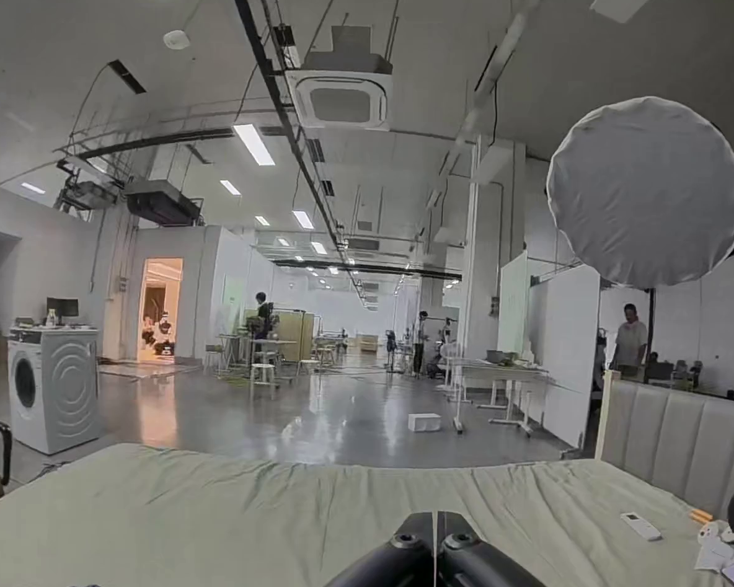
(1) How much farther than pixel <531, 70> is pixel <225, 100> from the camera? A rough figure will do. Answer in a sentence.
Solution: The depth of pixel <225, 100> exceeds that of pixel <531, 70> by 140 centimetres.
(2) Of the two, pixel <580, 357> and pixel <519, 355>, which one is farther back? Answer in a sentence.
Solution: Between pixel <580, 357> and pixel <519, 355>, the more distant from the lens is pixel <519, 355>.
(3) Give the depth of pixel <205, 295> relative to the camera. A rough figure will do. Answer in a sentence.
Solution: Pixel <205, 295> is at a depth of 708 centimetres.
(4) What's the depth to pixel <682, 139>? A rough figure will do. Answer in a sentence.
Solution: In camera coordinates, pixel <682, 139> has a depth of 86 centimetres.
